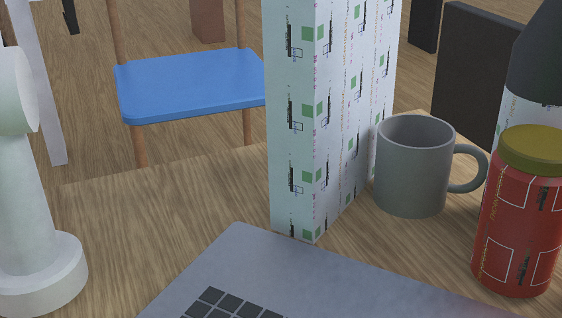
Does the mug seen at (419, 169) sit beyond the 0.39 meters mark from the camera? Yes
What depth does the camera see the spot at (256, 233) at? 0.528 meters
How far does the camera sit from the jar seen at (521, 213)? 0.415 meters
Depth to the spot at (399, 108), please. 2.388 meters
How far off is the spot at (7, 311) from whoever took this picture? 0.447 meters
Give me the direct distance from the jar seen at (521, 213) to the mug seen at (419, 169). 0.130 meters
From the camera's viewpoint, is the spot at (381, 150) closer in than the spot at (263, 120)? Yes
